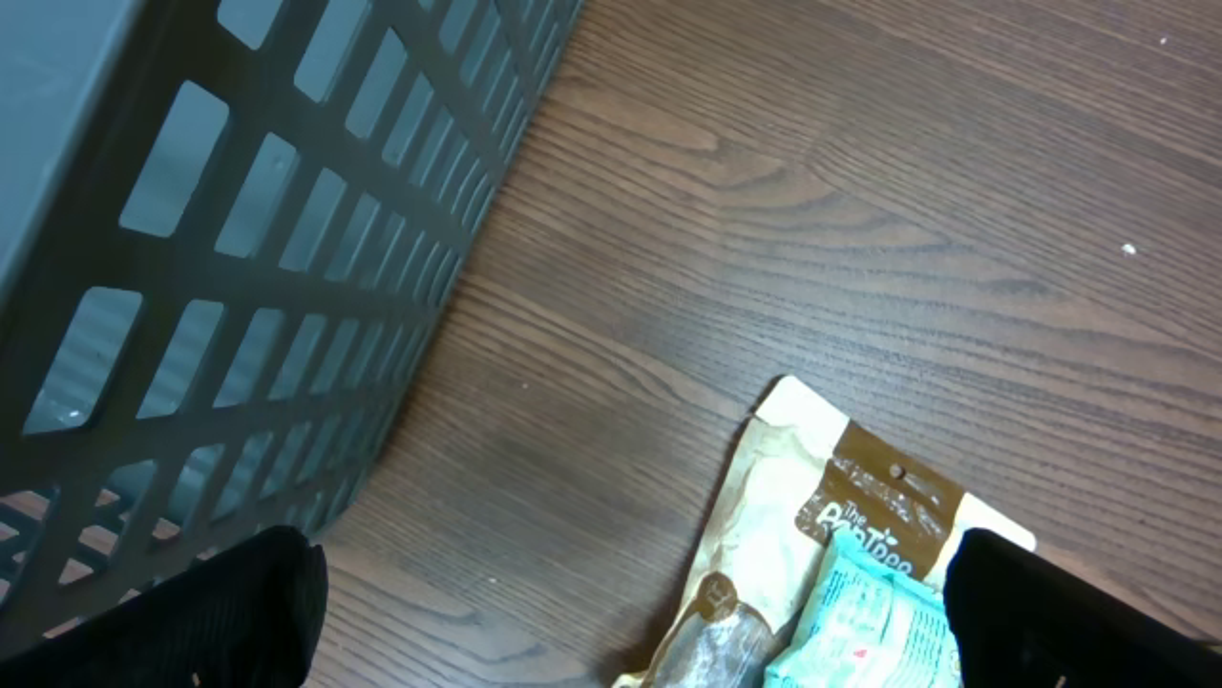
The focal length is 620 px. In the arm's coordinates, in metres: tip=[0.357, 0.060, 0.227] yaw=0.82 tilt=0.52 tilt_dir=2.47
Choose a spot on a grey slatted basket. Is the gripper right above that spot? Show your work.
Grey slatted basket: at (231, 260)
Going straight down, the gripper lands at: (631, 437)
Offset right in the image ≈ -0.082 m
Offset up in the image ≈ 0.053 m
Image right, in the arm's axes = (cos(yaw), sin(yaw)) = (cos(0.82), sin(0.82)) = (0.682, 0.731)
Image up, in the arm's axes = (-sin(yaw), cos(yaw)) = (-0.731, 0.682)
Move = offset right × image right + offset up × image up = -0.082 × (0.682, 0.731) + 0.053 × (-0.731, 0.682) = (-0.095, -0.024) m
New position = tip + move = (0.357, 0.060) + (-0.095, -0.024) = (0.262, 0.036) m
Distance to move = √((-0.095)² + (-0.024)²) = 0.098 m
Lined up (within 0.02 m)? 0.098 ≥ 0.02, so no
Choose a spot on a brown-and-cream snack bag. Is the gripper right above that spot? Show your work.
Brown-and-cream snack bag: at (821, 478)
Going straight down, the gripper lands at: (631, 437)
Offset right in the image ≈ 0.096 m
Offset up in the image ≈ -0.019 m
Image right, in the arm's axes = (cos(yaw), sin(yaw)) = (cos(0.82), sin(0.82)) = (0.682, 0.731)
Image up, in the arm's axes = (-sin(yaw), cos(yaw)) = (-0.731, 0.682)
Move = offset right × image right + offset up × image up = 0.096 × (0.682, 0.731) + (-0.019) × (-0.731, 0.682) = (0.079, 0.057) m
New position = tip + move = (0.357, 0.060) + (0.079, 0.057) = (0.436, 0.117) m
Distance to move = √(0.079² + 0.057²) = 0.097 m
Lined up (within 0.02 m)? 0.097 ≥ 0.02, so no
